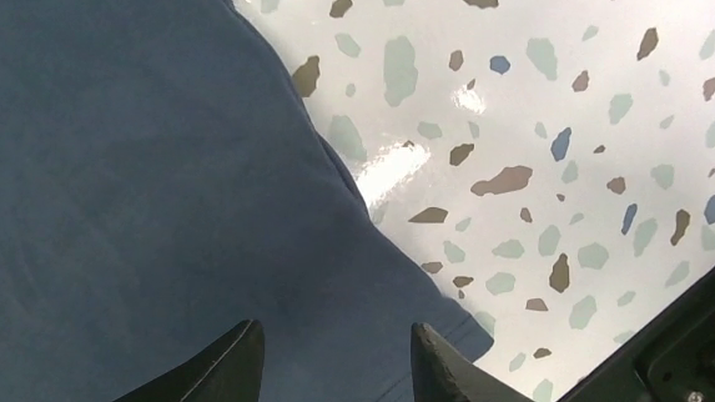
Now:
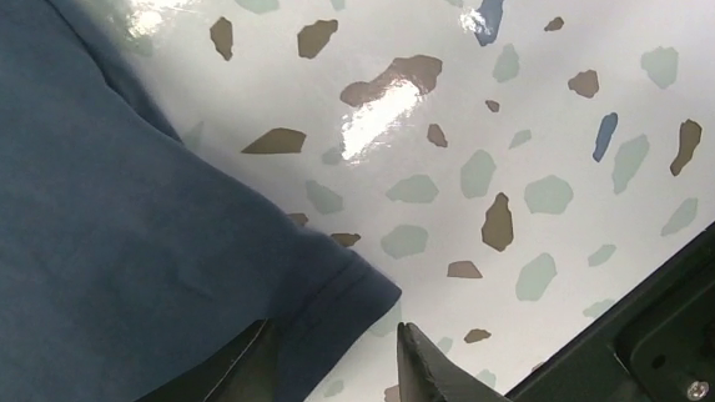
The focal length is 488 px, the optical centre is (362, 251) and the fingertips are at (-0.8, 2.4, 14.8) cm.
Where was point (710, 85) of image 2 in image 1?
[694, 188]
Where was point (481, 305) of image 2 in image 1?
[546, 330]
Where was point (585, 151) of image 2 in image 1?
[617, 228]
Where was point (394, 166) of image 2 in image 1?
[498, 233]
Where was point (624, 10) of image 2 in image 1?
[641, 142]
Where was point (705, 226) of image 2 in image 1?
[695, 280]
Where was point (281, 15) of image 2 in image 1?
[442, 140]
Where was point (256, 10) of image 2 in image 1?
[428, 137]
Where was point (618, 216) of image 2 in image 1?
[637, 272]
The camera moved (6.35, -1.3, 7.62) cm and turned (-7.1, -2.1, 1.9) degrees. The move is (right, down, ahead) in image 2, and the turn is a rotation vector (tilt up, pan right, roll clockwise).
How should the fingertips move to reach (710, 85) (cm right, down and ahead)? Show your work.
In image 1: (694, 188)
Lens distortion: small
Corrected for the turn = (694, 188) rotated by (7.1, 2.1, -1.9) degrees = (727, 111)
Shift in y = 111 - 85 = 26 px
Pixels from centre = 111 - 251 = -140 px
Depth = (focal length * move down - pixels from centre * move ahead) / shift = (488 * (-1.3) - (-140) * 7.62) / 26 = (-634.4 - (-1066.8)) / 26 = 432.4 / 26 = 16.6 cm
Right of the camera: about 12.1 cm
Down from the camera: about -5.7 cm
Offset = (right, down, depth) - fingertips = (12.1, -5.7, 16.6) - (-0.8, 2.4, 14.8) = (12.9, -8.1, 1.8) cm
Between the fingers? no
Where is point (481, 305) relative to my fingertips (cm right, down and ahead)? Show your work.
In image 1: (546, 330)
Lens distortion: small
Corrected for the turn = (546, 330) rotated by (7.1, 2.1, -1.9) degrees = (566, 263)
Shift in x = 566 - 481 = 85 px
Pixels from centre = 566 - 362 = 204 px
Depth = (focal length * move right - pixels from centre * move ahead) / shift = (488 * 6.35 - 204 * 7.62) / 85 = (3098.8 - 1554.48) / 85 = 1544.32 / 85 = 18.2 cm
Right of the camera = (x - centre x) * depth / focal length = (481 - 362) * 18.2 / 488 = 4.4 cm
Down from the camera = (y - centre y) * depth / focal length = (305 - 251) * 18.2 / 488 = 2.0 cm
Offset = (right, down, depth) - fingertips = (4.4, 2.0, 18.2) - (-0.8, 2.4, 14.8) = (5.2, -0.4, 3.4) cm
Between the fingers? no
